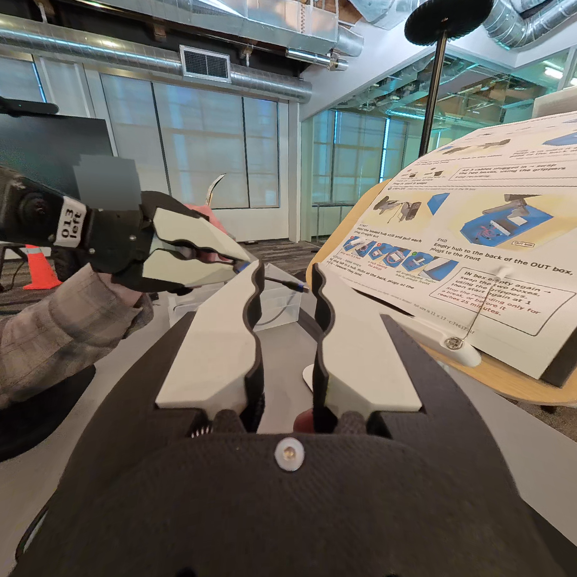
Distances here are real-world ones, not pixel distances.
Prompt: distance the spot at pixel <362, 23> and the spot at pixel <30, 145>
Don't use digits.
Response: Fourteen feet

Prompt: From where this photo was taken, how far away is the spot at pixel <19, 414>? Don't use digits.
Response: One foot

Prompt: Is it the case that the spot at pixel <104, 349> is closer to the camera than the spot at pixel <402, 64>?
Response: Yes

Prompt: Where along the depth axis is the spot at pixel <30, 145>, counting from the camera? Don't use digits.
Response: Nine feet

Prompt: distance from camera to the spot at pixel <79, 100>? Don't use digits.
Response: Twelve feet

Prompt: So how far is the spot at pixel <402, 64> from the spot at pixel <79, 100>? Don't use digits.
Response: Fifteen feet

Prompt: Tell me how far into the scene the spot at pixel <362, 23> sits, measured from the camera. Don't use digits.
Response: Ten feet

